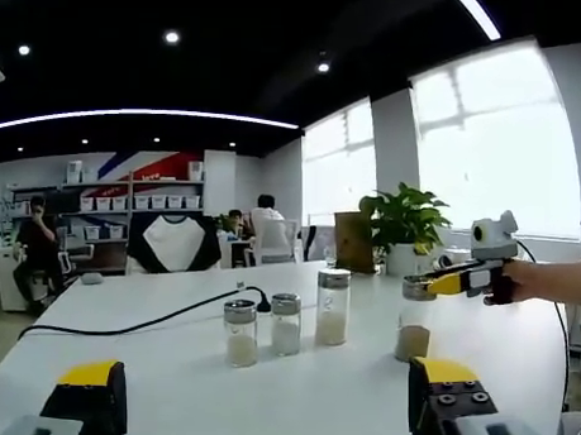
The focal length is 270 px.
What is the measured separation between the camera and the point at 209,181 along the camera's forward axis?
5.188 meters

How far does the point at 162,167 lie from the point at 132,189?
0.873 metres

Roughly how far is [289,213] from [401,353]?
4708 millimetres

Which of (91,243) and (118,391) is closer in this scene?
(118,391)

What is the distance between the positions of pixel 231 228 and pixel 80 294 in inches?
108.76

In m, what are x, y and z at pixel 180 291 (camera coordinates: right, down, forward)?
(-0.327, 0.216, 0.720)

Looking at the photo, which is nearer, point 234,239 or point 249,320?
point 249,320

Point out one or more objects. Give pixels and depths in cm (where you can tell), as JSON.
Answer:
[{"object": "black cable", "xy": [134, 328]}, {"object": "potted plant", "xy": [403, 219], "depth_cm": 93.7}]

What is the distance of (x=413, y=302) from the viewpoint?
329mm

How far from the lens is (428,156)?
2.539 meters

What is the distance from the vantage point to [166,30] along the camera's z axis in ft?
6.461

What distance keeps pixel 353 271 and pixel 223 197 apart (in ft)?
14.919

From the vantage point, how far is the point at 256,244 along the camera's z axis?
2.808 metres

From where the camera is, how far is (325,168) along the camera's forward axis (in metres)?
4.173

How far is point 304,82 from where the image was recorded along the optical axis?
10.777ft

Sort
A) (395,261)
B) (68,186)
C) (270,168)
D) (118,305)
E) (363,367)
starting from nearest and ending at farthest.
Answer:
(363,367) < (118,305) < (395,261) < (68,186) < (270,168)

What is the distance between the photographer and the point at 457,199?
2234 millimetres

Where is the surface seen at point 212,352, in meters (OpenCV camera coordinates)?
(-0.121, 0.208, 0.362)
